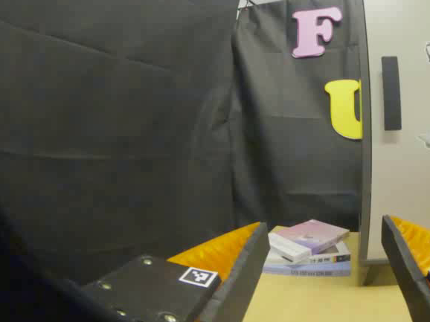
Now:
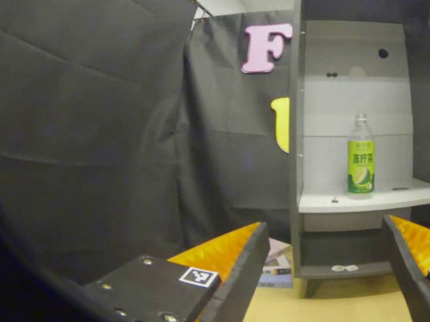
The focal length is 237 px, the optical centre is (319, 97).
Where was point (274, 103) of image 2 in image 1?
[328, 86]
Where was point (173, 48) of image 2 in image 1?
[221, 37]
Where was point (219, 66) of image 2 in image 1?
[269, 52]
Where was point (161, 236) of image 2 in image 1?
[211, 226]
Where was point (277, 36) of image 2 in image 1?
[326, 20]
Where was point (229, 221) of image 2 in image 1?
[281, 210]
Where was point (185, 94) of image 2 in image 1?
[236, 82]
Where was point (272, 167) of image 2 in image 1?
[328, 151]
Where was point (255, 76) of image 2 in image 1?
[306, 61]
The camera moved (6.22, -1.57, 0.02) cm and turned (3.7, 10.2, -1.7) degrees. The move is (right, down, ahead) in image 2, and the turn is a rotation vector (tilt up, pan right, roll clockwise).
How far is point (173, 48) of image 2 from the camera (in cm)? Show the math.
In image 1: (221, 37)
Lens distortion: too large to triangulate
Depth ≈ 112.9 cm
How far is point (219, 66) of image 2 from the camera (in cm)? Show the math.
In image 1: (269, 52)
Lens distortion: too large to triangulate
Depth ≈ 124.5 cm
